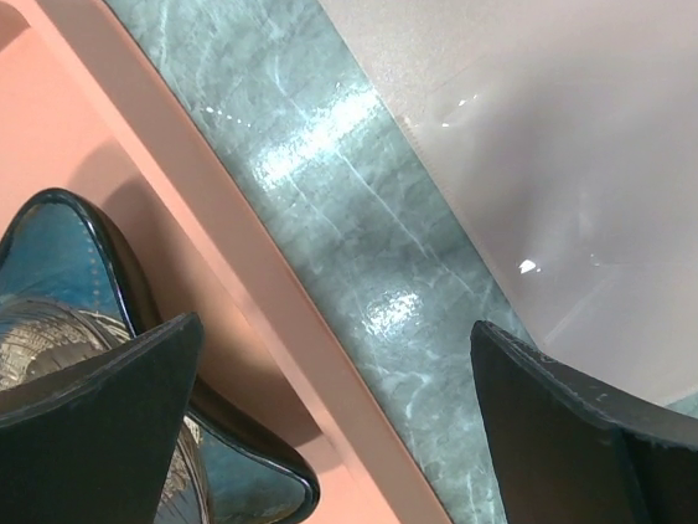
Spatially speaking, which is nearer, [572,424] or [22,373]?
[572,424]

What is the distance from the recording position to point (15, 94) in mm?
200

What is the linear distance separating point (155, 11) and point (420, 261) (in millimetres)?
148

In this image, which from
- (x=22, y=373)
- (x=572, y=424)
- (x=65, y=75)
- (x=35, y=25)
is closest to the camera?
(x=572, y=424)

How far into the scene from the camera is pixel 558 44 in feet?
0.570

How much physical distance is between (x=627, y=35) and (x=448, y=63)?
0.204 feet

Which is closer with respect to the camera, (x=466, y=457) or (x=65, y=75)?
(x=65, y=75)

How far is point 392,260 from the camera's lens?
20.6 centimetres

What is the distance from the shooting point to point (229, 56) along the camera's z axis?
0.196m

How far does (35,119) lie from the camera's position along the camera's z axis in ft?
0.660

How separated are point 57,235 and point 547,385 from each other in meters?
0.162

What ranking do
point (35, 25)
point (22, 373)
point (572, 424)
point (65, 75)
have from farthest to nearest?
point (22, 373) → point (65, 75) → point (35, 25) → point (572, 424)

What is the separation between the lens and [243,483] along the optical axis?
7.05 inches

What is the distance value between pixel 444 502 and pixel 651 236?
15.3 cm

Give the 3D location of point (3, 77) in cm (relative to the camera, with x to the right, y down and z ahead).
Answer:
(-14.1, -7.5, 19.9)

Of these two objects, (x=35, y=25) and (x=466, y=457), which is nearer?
(x=35, y=25)

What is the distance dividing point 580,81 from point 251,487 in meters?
0.192

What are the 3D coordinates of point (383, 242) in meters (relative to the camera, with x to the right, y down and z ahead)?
(0.015, -0.008, 0.205)

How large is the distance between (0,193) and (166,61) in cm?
9.5

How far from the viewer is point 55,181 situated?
0.207 m

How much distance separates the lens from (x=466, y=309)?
206 millimetres

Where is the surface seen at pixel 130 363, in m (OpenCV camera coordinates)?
(-0.048, 0.022, 0.105)

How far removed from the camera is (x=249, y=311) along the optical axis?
0.597 feet
